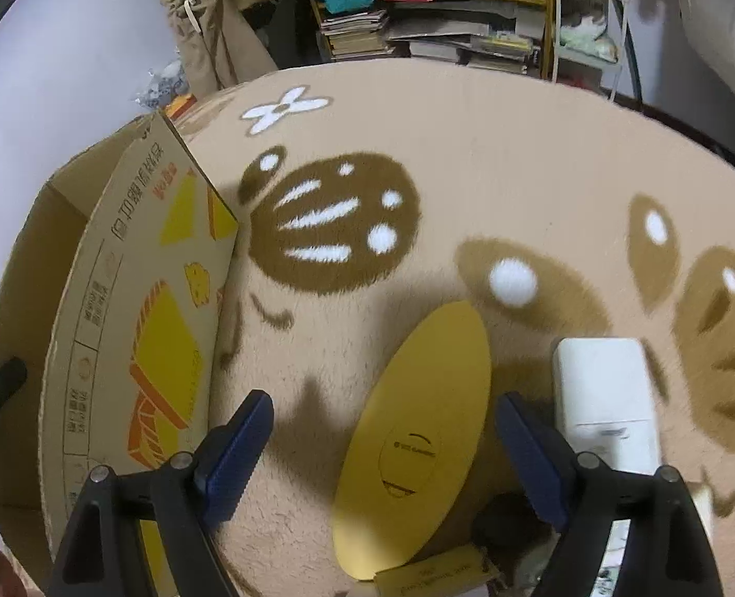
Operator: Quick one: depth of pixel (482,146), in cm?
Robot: 19.9 cm
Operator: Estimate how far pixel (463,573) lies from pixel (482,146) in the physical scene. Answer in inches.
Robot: 9.8 in
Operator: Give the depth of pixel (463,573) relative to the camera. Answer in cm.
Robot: 9.0 cm
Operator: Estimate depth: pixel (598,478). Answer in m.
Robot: 0.056 m
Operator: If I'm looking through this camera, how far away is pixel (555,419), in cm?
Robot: 12.0 cm
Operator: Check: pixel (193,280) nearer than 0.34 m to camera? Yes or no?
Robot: yes
